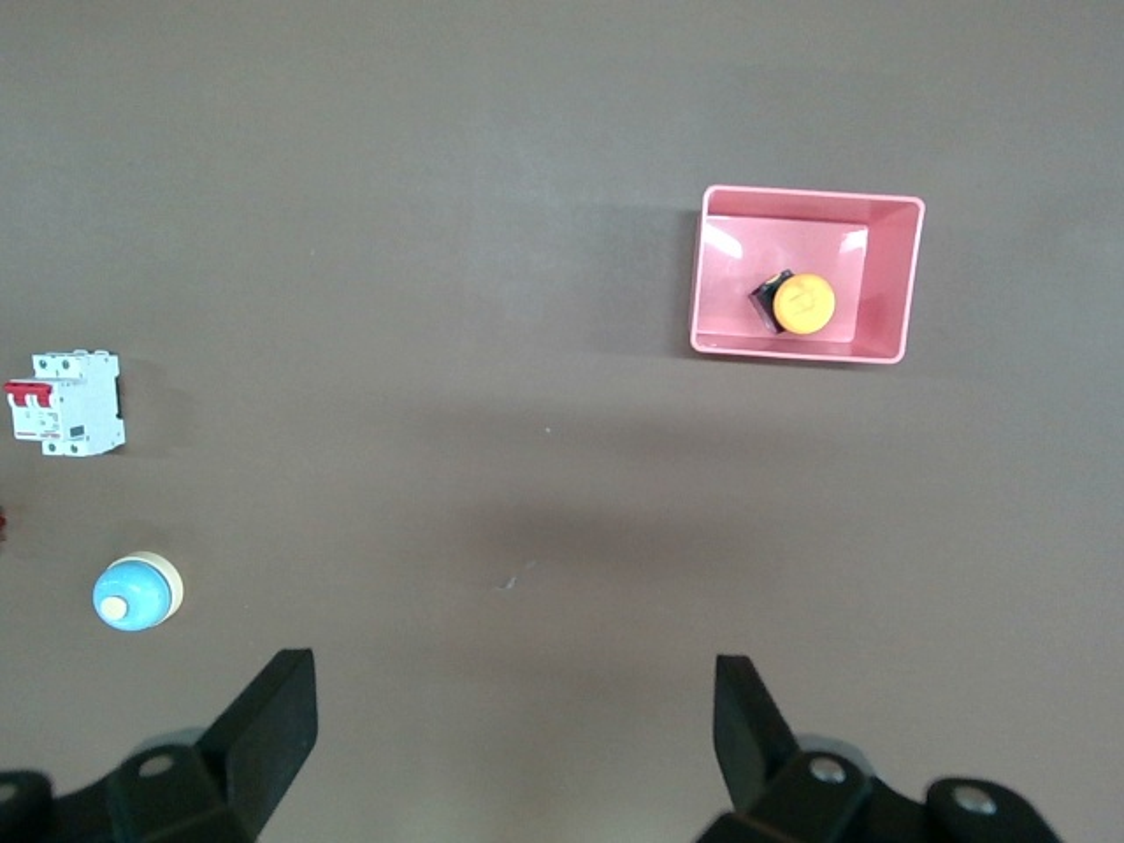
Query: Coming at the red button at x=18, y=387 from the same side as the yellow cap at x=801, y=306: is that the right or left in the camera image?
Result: right
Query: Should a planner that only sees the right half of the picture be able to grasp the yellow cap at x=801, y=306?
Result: yes
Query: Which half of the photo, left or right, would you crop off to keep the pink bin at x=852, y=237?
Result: left
